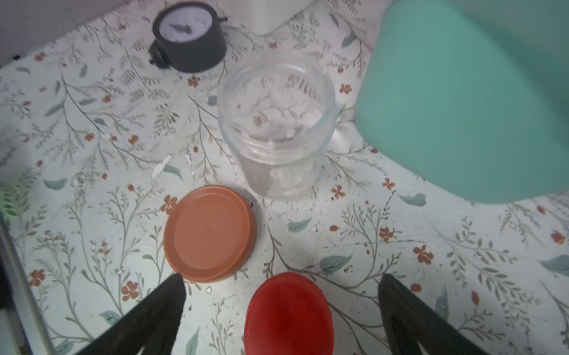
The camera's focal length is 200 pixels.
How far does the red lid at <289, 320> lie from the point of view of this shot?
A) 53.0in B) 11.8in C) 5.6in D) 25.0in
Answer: C)
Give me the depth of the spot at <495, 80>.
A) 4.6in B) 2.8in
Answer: A)
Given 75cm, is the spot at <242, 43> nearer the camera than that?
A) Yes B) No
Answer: A)
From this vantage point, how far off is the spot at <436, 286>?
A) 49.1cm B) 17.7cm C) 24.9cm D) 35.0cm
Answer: B)
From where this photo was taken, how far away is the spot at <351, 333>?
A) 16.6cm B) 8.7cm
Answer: A)
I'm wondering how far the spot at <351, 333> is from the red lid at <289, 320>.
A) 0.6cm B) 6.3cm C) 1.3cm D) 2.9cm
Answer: B)
